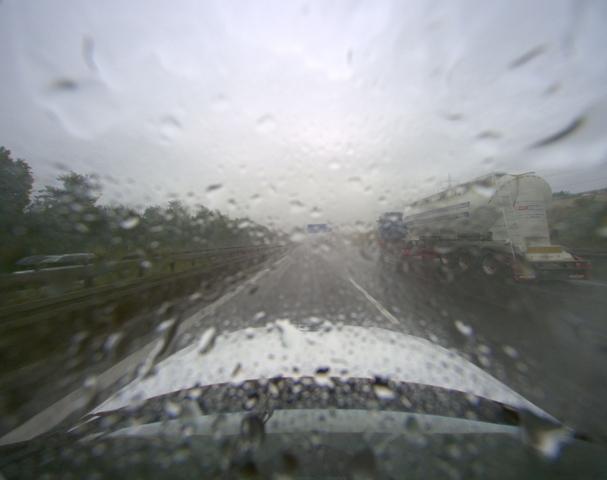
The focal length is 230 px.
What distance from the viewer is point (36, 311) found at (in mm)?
3369

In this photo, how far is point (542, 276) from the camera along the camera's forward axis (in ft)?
21.5

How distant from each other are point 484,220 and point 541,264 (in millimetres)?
2260

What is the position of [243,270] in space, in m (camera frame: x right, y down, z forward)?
(-3.53, 1.70, 12.43)

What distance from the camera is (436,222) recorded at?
11.4 m

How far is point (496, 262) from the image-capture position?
25.6 ft

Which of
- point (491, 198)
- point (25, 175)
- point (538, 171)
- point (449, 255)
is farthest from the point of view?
point (25, 175)

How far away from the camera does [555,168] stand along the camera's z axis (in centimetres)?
701

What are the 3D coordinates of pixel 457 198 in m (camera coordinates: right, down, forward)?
(6.51, -1.70, 9.84)

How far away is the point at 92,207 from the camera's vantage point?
3184 centimetres

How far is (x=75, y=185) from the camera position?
3080cm

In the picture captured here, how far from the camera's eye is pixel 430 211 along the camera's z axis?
12.0m

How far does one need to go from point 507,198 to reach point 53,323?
448 inches

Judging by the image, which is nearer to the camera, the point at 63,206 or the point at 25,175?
the point at 25,175

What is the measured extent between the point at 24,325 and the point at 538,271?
11284 mm

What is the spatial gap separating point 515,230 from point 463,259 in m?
2.38

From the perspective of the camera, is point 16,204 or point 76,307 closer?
point 76,307

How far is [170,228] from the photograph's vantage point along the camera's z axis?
160ft

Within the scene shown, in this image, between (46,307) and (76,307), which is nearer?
(46,307)

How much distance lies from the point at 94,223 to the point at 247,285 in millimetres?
35102

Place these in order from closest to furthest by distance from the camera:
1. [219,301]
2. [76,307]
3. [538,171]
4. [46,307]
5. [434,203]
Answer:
[46,307], [76,307], [219,301], [538,171], [434,203]

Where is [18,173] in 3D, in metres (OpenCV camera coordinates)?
(-30.01, -6.64, 23.54)

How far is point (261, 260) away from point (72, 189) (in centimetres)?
3225
